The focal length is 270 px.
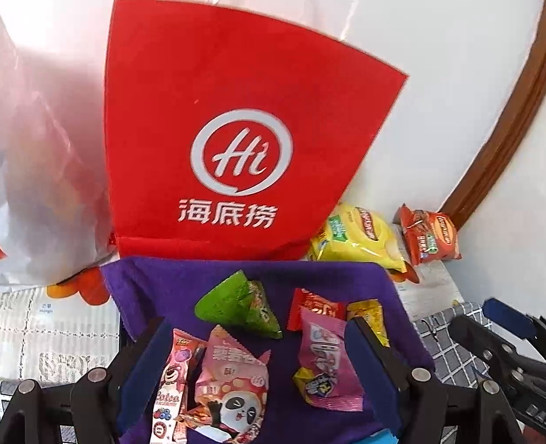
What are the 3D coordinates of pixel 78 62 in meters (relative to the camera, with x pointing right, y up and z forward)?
(-0.197, 0.175, 0.191)

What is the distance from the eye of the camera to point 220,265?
0.280 m

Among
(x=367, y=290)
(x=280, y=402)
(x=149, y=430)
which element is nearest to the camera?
(x=149, y=430)

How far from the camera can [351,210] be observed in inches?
16.53

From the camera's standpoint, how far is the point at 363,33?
0.870 ft

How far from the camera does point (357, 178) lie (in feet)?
1.446

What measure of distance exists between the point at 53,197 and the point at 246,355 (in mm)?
216

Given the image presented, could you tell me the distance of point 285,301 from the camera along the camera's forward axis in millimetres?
306

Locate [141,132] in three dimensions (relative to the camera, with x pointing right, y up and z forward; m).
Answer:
(-0.097, 0.070, 0.179)

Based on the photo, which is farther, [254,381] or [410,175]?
[410,175]

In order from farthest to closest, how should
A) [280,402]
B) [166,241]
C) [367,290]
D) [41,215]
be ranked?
[367,290] → [166,241] → [280,402] → [41,215]

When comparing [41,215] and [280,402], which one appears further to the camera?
[280,402]

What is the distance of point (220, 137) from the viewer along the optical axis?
0.204m

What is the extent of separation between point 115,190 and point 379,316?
28.8 cm

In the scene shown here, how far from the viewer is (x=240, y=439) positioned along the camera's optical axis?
162 millimetres

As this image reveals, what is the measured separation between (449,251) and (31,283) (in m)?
0.716

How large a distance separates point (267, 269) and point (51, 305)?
0.818 feet

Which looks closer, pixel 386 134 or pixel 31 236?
pixel 31 236

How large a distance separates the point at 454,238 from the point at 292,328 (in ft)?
1.549

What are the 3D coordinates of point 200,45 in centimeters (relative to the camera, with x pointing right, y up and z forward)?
(-4.5, 11.9, 14.7)

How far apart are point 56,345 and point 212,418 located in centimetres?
17.2

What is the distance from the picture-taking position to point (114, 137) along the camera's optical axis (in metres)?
0.173

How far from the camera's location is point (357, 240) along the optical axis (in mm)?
382
